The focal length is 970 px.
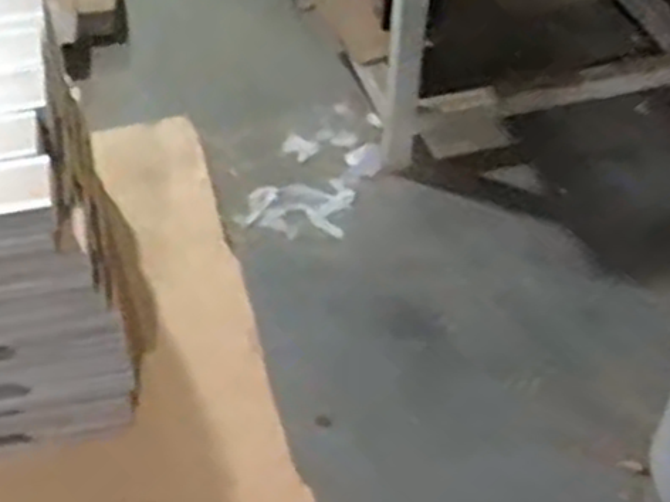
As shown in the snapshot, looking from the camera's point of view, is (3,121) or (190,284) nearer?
(3,121)

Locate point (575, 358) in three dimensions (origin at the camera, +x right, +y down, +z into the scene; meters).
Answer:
(0.421, 0.189, 1.864)

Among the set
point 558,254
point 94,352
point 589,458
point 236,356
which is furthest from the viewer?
point 558,254

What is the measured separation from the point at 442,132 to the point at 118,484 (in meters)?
1.44

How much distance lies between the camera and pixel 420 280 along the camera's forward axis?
191.9cm

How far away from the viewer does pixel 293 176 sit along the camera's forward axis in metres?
2.04

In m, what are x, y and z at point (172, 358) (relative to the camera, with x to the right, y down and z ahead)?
(-0.128, 0.084, 0.756)

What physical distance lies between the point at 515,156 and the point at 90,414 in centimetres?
152.7

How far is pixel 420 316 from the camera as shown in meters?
1.90

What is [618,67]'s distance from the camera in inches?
87.46

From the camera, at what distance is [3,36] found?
0.61 m

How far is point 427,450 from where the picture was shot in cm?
168.4

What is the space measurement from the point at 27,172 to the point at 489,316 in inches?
57.78

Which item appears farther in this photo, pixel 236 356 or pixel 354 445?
pixel 354 445

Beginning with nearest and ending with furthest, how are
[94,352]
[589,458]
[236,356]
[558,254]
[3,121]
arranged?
[3,121]
[94,352]
[236,356]
[589,458]
[558,254]

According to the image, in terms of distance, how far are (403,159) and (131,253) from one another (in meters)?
1.27

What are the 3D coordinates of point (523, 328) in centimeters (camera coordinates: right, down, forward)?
(33.7, 13.9, 189.4)

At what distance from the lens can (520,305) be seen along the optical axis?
6.285 feet

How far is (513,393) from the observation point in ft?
5.57

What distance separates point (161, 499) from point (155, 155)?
33.8cm

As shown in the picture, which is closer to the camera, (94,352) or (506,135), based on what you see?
(94,352)

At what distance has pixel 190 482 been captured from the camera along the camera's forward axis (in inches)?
27.66

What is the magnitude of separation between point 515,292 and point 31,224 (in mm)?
1490
